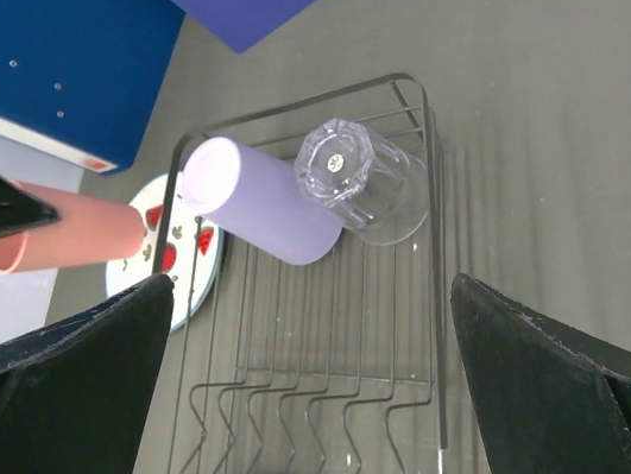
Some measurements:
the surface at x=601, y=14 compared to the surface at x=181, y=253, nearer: the surface at x=601, y=14
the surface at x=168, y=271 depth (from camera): 564 mm
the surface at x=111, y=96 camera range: 638 mm
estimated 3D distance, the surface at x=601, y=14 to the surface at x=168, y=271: 506 mm
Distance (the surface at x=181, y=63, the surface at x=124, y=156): 160 mm
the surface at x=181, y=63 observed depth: 680 mm
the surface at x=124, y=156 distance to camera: 671 mm
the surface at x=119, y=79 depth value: 642 mm
